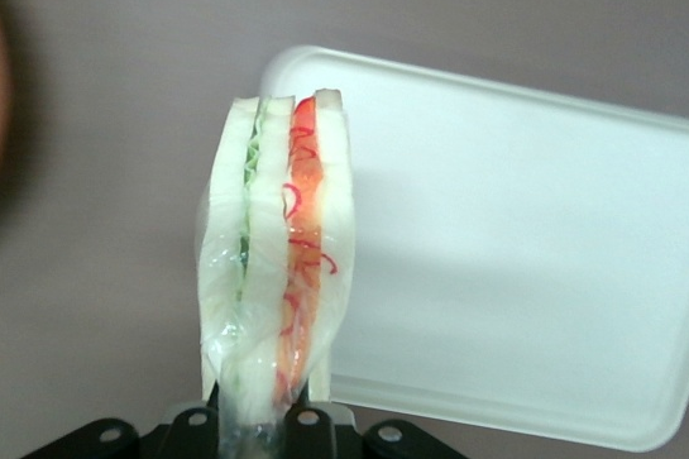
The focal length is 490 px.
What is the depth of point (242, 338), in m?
0.12
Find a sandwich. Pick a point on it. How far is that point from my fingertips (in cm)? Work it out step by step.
Where the fingertips would meet: pixel (267, 379), depth ≈ 16.3 cm
Sandwich: pixel (276, 254), depth ≈ 12.9 cm
Ahead = object depth − fingertip depth = 12.9 − 16.3 = -3.4 cm
Right of the fingertips ≈ 0.5 cm
Down from the fingertips ≈ -4.4 cm
Total distance = √(ahead² + right² + down²) = √((-3.4)² + 0.5² + (-4.4)²) = 5.6 cm
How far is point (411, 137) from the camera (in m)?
0.37
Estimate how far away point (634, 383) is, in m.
0.40
